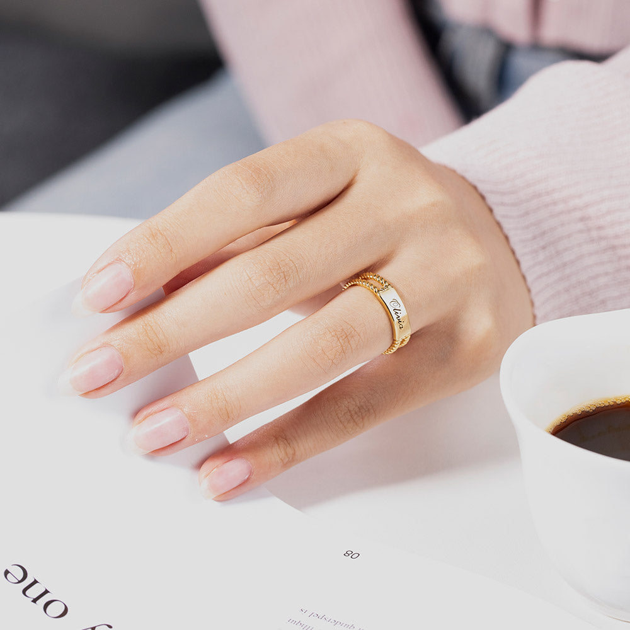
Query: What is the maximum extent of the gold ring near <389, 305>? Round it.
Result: 2 centimeters.
